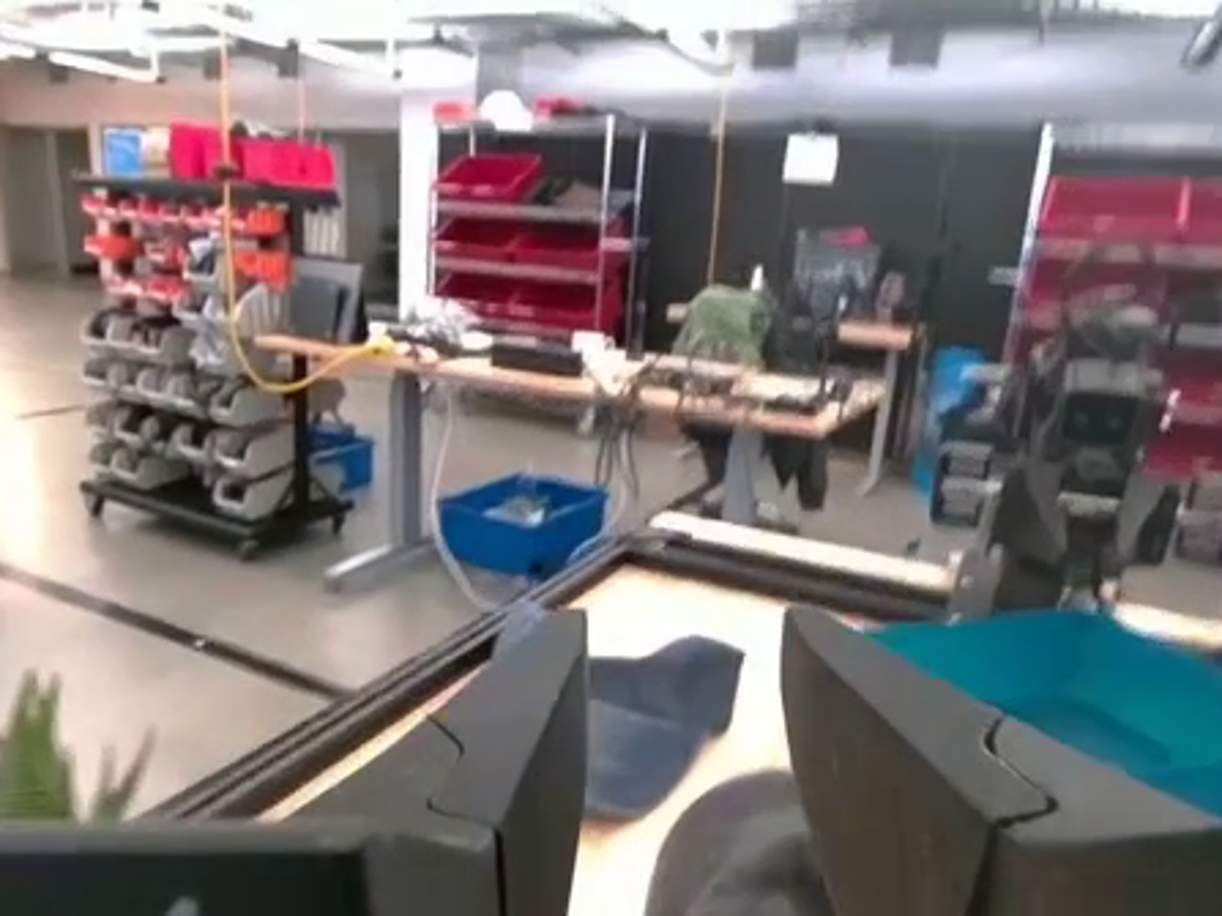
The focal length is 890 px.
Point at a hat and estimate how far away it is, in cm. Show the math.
Location: (660, 695)
Endpoints: (661, 799), (666, 646)
Size in the image = sqrt((666 - 661)**2 + (799 - 646)**2) = 153 px
Physical size ~ 9.5 cm
Depth = focal length * physical size / size in the image = 890 * 9.5 / 153 = 55.3 cm
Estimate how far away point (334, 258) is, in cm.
289.0
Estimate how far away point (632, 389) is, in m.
2.278
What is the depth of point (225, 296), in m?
2.912
